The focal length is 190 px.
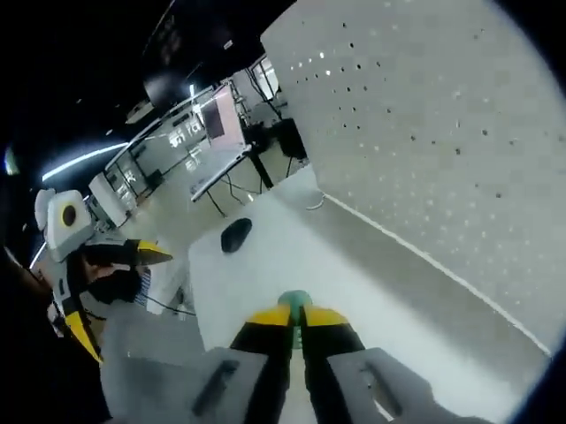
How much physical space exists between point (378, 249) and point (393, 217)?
6.0 cm

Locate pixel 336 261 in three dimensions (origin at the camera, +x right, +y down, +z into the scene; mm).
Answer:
(67, 74, 297)

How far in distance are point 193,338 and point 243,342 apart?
33.4cm

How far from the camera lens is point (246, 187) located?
2520 mm

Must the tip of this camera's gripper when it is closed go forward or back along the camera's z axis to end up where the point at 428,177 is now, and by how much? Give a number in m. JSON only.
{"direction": "forward", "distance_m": 0.034}

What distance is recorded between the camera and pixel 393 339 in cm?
17.3

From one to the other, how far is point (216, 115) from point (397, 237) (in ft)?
2.36

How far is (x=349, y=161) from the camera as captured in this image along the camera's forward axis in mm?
273

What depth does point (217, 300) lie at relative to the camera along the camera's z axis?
12.46 inches

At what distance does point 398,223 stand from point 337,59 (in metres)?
0.24

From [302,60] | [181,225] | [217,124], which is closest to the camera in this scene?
[302,60]

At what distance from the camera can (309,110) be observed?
0.27 m

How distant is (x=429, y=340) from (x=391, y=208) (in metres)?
0.20

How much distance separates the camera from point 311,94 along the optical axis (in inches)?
9.37

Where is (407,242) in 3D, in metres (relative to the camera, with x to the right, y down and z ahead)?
(0.177, 0.041, 0.258)

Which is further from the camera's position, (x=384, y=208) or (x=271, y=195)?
(x=271, y=195)

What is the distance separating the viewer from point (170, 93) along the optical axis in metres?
0.47

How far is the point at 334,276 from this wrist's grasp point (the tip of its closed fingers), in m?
0.16

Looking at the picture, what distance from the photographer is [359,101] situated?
0.18 metres

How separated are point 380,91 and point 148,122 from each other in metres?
6.43

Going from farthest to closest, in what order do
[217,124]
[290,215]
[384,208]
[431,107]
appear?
[217,124]
[290,215]
[384,208]
[431,107]

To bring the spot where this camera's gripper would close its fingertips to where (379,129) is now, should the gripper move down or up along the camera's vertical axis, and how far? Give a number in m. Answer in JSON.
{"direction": "up", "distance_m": 0.156}

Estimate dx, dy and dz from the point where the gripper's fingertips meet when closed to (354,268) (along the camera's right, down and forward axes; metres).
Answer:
(0.080, 0.026, 0.147)

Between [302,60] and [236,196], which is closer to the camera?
[302,60]

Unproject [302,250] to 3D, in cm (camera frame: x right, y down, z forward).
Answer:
(1.2, 6.2, 34.2)

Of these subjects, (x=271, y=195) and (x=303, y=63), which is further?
(x=271, y=195)

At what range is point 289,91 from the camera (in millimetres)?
275
